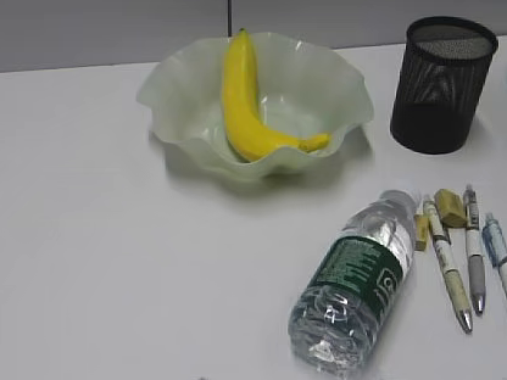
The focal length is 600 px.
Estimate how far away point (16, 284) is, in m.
0.453
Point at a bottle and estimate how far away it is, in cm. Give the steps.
Position in the image: (339, 316)
Opposite edges: (323, 261), (394, 297)
Size in the image = √((394 − 323)² + (297 − 261)²) = 80 px
Physical size ≈ 5.4 cm
Distance = focal length × physical size ÷ size in the image = 600 × 5.4 ÷ 80 = 40.5 cm
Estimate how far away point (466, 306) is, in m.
0.444
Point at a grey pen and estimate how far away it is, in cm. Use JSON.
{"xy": [492, 234], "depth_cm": 49.8}
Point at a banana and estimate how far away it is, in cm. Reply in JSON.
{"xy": [251, 139], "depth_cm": 53.7}
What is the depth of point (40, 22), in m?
0.630
